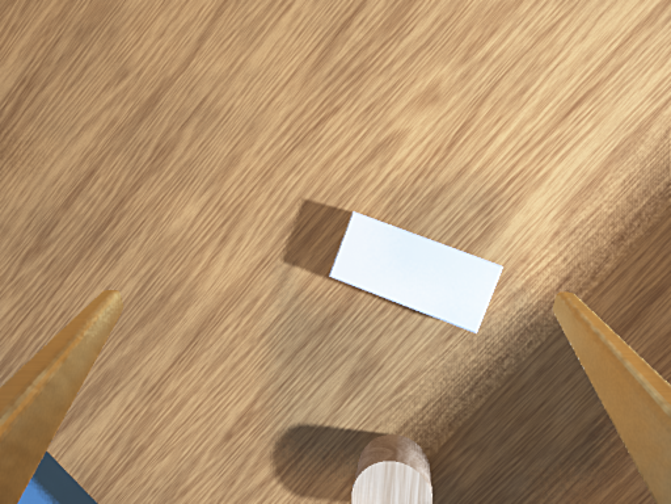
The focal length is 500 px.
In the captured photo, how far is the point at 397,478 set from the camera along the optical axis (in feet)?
0.71

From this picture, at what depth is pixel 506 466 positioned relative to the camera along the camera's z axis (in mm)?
240

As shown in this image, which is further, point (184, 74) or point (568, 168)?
point (184, 74)

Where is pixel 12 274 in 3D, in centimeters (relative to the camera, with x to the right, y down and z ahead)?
(-18.1, 1.3, 27.7)

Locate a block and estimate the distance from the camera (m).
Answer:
(416,272), 0.225 m

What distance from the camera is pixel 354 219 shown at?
0.749 feet

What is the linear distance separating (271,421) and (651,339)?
0.615 feet

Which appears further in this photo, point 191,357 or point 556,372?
point 191,357

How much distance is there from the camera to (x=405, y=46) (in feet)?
0.79

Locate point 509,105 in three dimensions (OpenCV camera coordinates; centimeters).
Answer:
(8.3, -6.9, 23.5)

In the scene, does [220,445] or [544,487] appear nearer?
[544,487]

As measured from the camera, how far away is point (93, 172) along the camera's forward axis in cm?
26.8

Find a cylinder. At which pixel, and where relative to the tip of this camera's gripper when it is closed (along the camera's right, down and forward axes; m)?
(392, 473), offset (0.025, 0.086, 0.106)

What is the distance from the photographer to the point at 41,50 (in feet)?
0.89

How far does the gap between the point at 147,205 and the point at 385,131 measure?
0.430 feet

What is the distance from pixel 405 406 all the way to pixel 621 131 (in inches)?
6.49

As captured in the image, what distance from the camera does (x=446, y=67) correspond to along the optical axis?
23.9 centimetres

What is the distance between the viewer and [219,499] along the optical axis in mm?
262
